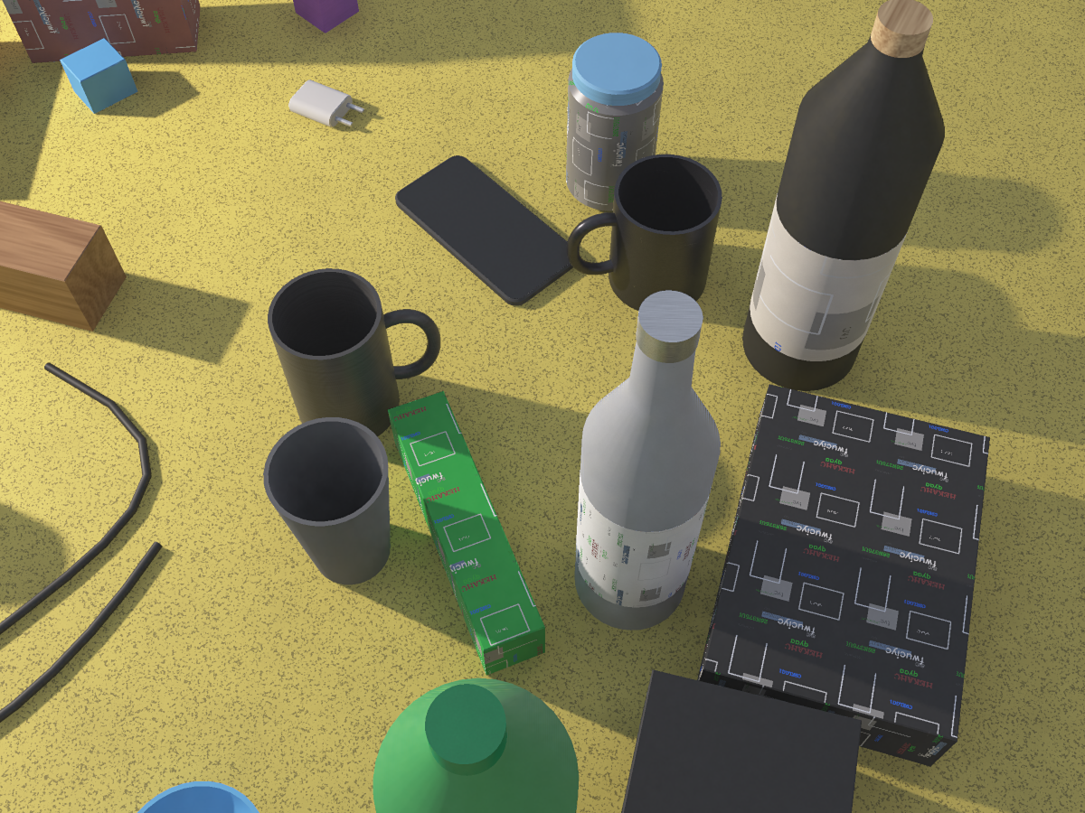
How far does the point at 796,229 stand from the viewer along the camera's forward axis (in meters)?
0.75

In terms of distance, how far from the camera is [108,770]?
0.73 m

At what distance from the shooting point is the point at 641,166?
0.87 m

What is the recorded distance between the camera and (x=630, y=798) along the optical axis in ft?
2.08

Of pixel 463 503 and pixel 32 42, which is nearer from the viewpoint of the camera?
pixel 463 503

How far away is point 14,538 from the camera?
2.661 feet

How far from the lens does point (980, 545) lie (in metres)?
0.81

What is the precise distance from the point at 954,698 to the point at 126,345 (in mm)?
644

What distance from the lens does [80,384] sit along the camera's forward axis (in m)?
0.87

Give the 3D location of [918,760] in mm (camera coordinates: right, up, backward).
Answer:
(234, -221, -723)

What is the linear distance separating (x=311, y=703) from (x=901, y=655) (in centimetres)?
37.2

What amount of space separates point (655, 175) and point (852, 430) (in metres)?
0.25

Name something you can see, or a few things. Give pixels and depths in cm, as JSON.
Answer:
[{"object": "bottle", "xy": [646, 474], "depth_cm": 60.7}, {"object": "mug", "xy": [336, 326], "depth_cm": 84.6}]

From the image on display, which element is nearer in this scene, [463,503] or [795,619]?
[795,619]

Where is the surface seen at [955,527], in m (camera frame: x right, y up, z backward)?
(0.267, -0.078, -0.752)

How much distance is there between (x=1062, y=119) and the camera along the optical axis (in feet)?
3.37

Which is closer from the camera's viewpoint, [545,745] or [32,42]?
[545,745]

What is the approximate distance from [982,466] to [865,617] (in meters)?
0.14
